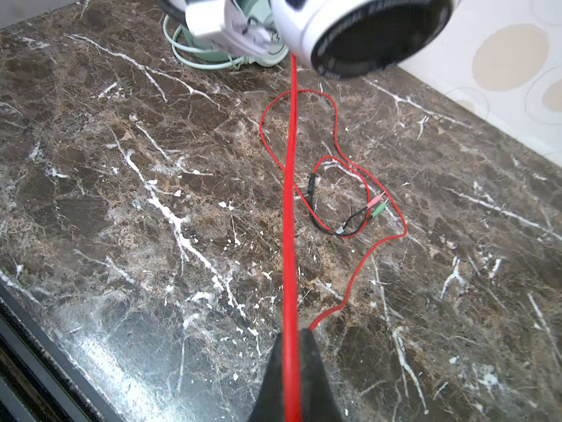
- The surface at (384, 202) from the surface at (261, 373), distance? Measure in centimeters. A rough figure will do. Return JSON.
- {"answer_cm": 27}
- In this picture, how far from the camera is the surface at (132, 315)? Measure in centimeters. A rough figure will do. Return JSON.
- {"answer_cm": 27}
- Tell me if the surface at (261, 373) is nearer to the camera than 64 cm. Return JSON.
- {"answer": true}
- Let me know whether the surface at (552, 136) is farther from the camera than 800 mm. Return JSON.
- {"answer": false}
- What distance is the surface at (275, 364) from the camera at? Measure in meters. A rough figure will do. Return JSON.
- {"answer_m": 0.07}
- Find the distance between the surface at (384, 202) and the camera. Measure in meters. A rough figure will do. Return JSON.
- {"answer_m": 0.36}
